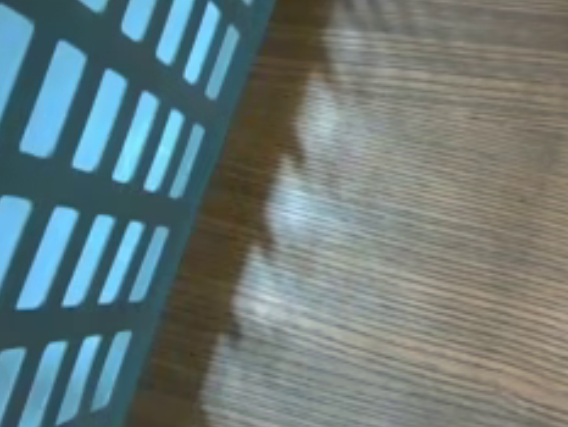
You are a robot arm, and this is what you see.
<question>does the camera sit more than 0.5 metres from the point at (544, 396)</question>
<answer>no</answer>
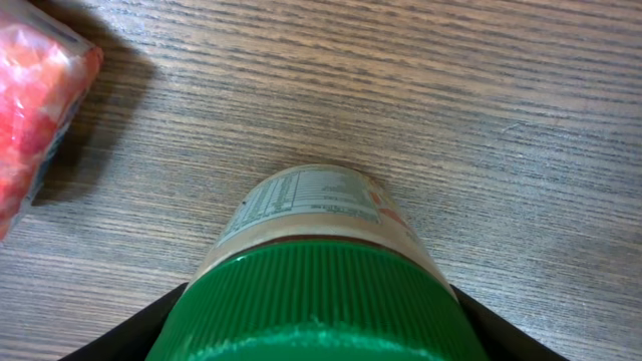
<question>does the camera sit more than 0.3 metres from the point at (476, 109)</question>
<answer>no</answer>
